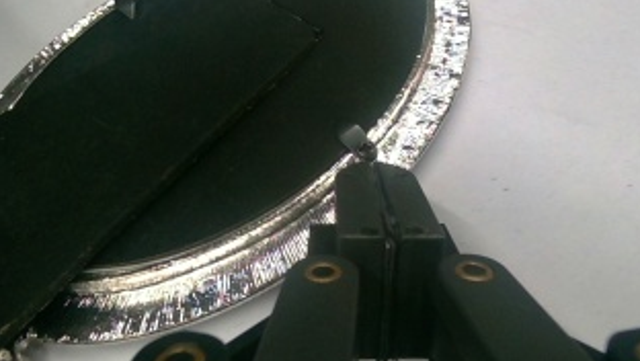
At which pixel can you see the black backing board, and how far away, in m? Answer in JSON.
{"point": [308, 111], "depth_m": 0.110}

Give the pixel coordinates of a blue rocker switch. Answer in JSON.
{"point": null}

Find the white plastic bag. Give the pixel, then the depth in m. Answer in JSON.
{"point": null, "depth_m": null}

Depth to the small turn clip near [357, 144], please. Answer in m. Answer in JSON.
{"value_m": 0.099}

